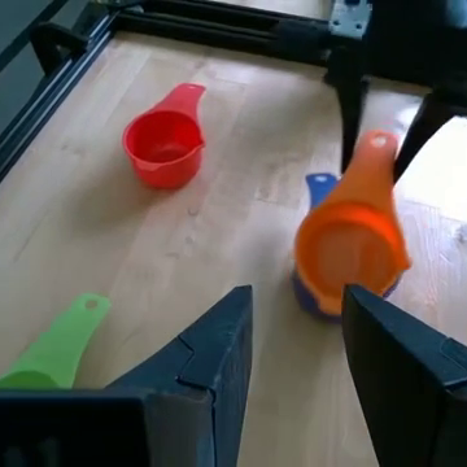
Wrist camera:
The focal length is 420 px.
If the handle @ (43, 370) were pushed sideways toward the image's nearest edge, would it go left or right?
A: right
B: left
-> B
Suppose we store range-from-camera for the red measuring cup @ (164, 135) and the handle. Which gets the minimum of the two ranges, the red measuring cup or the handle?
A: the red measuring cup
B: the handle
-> B
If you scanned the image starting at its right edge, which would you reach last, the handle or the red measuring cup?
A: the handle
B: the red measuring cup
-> A
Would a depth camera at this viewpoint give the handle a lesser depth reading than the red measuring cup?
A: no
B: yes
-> B
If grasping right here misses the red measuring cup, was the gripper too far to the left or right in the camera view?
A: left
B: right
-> B
